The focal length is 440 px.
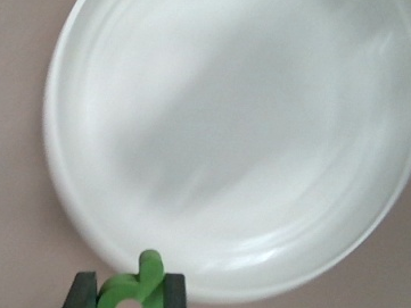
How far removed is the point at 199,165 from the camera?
0.24 metres

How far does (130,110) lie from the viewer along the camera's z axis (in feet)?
0.73

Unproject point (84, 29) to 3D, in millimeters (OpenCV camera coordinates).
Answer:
(-55, -58, 196)

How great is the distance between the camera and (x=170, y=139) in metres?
0.23

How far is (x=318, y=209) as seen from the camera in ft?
0.86

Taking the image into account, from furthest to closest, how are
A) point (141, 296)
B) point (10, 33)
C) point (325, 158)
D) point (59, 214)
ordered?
1. point (325, 158)
2. point (59, 214)
3. point (10, 33)
4. point (141, 296)

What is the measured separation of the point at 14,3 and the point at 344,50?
0.17 m

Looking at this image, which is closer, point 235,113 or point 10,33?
point 10,33

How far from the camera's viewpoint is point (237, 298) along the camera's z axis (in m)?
0.24

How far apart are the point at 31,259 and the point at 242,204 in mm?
119

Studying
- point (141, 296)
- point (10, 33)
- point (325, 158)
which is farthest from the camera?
point (325, 158)

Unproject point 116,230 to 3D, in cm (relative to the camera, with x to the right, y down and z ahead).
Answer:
(-4.5, 3.8, 22.0)

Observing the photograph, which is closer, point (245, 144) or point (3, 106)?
point (3, 106)

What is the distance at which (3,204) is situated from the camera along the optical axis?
21.7 centimetres

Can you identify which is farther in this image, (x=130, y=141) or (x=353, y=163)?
(x=353, y=163)

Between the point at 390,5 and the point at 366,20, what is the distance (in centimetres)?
1.3

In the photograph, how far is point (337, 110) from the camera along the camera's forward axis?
25.6 cm

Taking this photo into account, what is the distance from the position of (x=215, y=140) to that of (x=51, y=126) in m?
0.09

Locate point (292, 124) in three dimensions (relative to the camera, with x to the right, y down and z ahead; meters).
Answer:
(0.048, -0.017, 0.250)

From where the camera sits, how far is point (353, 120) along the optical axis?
0.849ft

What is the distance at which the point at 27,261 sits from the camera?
0.23 meters

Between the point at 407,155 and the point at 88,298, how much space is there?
7.56 inches

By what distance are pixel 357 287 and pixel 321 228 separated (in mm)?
61
